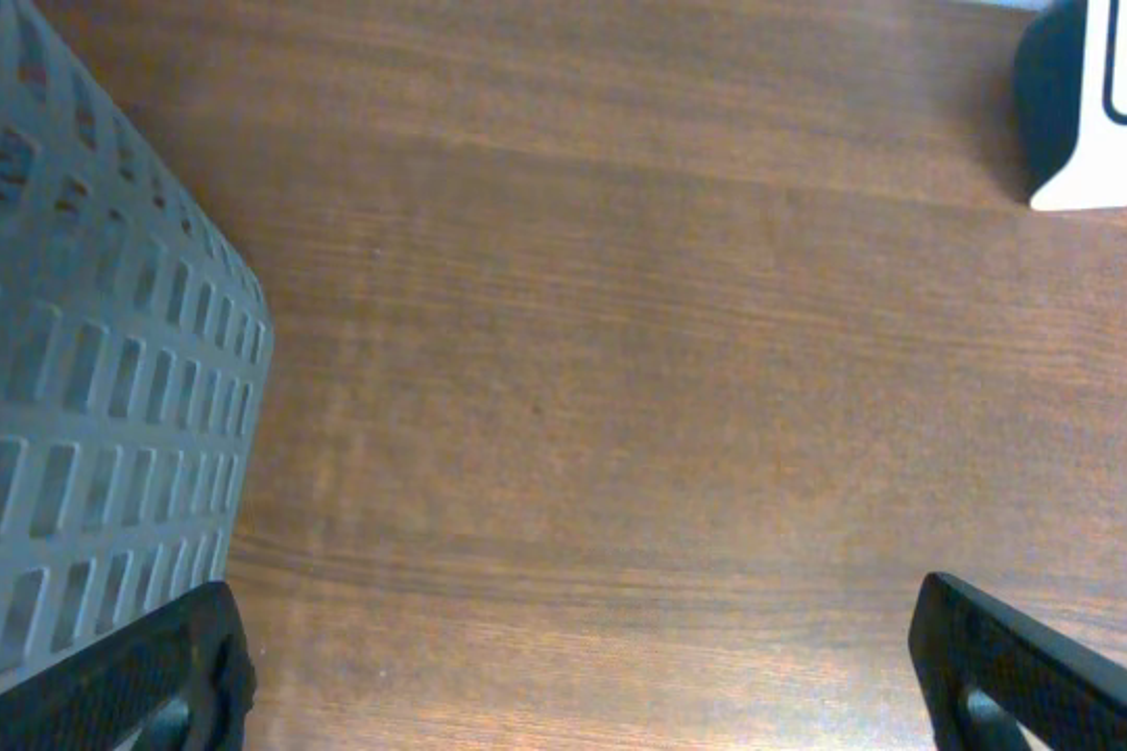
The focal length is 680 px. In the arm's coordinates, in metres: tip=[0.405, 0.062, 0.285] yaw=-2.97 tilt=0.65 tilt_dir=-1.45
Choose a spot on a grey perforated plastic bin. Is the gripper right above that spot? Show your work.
Grey perforated plastic bin: at (57, 418)
Where the gripper would land: (558, 535)
Error right in the image ≈ -0.153 m
Error up in the image ≈ 0.039 m
Image right, in the arm's axes = (cos(yaw), sin(yaw)) = (cos(-2.97), sin(-2.97)) = (-0.985, -0.171)
Image up, in the arm's axes = (-sin(yaw), cos(yaw)) = (0.171, -0.985)
Move = error right × image right + error up × image up = -0.153 × (-0.985, -0.171) + 0.039 × (0.171, -0.985) = (0.157, -0.012) m
New position = tip + move = (0.405, 0.062) + (0.157, -0.012) = (0.562, 0.050) m
Length of the move = √(0.157² + (-0.012)²) = 0.157 m
Lined up (within 0.02 m)? 0.157 ≥ 0.02, so no
